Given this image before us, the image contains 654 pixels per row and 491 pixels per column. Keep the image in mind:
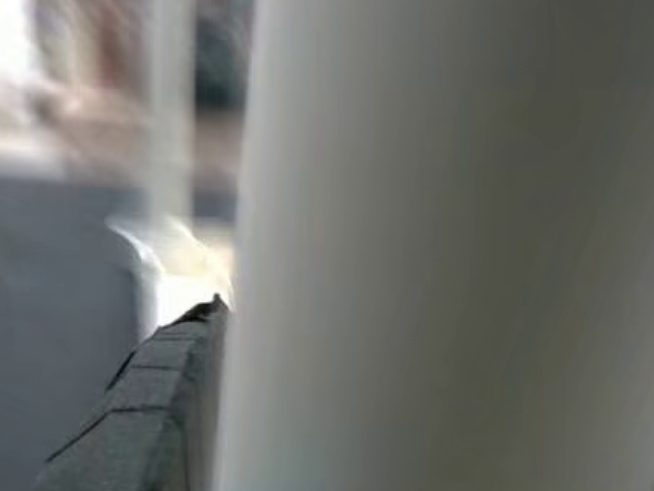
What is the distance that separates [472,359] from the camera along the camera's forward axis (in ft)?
0.184

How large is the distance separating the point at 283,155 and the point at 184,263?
18.97 inches

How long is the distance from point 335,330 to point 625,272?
0.026 m

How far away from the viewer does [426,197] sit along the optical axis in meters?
0.052

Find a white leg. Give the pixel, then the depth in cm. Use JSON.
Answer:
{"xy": [479, 261], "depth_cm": 5.3}

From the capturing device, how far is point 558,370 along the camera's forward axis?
2.22 inches

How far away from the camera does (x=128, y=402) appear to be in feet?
0.228

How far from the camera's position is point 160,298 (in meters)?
0.484

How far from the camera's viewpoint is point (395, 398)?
0.193ft

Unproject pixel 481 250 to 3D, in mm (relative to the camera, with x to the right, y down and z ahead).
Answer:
(13, 0, 53)

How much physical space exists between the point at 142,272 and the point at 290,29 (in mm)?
508

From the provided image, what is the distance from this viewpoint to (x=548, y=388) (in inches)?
2.24

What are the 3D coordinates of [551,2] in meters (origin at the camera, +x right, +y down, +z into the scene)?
(0.017, -0.018, 0.046)

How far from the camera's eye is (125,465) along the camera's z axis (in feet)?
0.204
